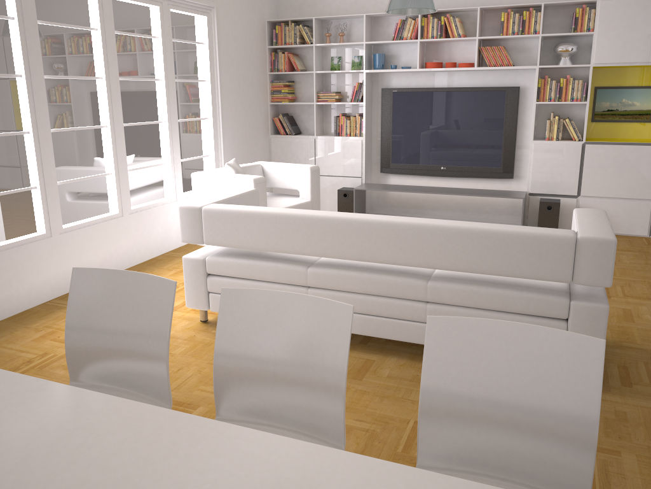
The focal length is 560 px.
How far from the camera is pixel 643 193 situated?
6081 mm

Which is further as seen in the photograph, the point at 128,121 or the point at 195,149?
the point at 195,149

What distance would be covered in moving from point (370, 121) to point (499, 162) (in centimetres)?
169

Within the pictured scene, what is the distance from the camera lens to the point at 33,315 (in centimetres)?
414

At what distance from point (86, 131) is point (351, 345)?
2.89 meters

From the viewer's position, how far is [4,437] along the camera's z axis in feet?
4.70

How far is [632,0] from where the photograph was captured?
5726 millimetres

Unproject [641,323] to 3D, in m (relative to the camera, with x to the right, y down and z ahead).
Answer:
(2.18, 0.63, 3.89)

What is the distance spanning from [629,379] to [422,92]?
4.59m

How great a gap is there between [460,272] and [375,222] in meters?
0.60

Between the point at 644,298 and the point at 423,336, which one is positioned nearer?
the point at 423,336

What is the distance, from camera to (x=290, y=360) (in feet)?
5.98

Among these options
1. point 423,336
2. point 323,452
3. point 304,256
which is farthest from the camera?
point 304,256

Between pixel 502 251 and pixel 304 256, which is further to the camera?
pixel 304 256

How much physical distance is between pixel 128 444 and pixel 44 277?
3429 mm

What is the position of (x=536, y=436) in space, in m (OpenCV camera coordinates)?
(0.58, 0.56, 1.55)

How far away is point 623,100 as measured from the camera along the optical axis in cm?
621

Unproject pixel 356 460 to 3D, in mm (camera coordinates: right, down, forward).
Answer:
(73, 537, 1329)

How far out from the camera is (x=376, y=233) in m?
3.25

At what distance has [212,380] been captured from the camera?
317 centimetres

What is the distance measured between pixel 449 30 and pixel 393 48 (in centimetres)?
78

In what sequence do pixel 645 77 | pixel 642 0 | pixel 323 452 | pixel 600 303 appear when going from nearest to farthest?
pixel 323 452
pixel 600 303
pixel 642 0
pixel 645 77

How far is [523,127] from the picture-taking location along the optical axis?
21.9 ft
